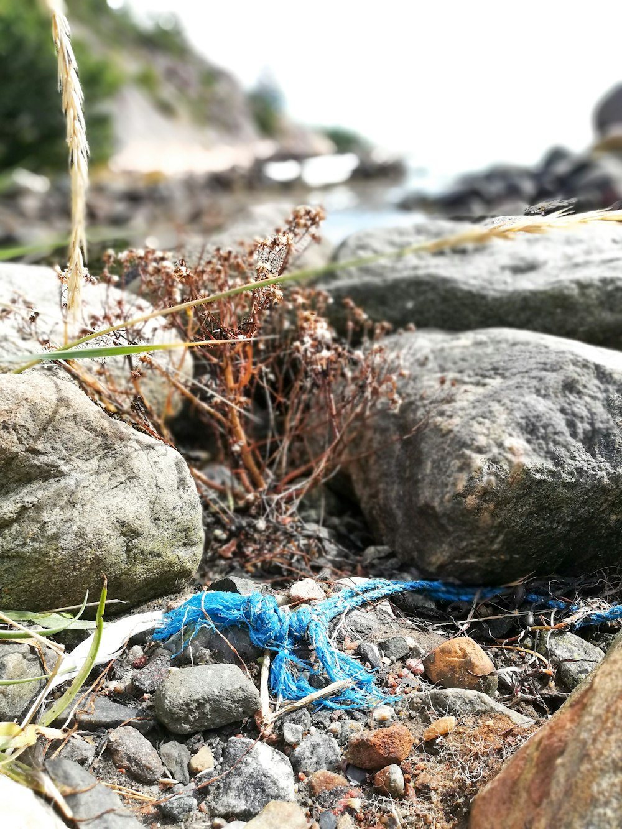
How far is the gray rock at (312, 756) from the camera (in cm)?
37.8
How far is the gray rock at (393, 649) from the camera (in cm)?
45.1
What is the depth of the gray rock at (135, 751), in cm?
36.9
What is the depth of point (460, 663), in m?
0.429
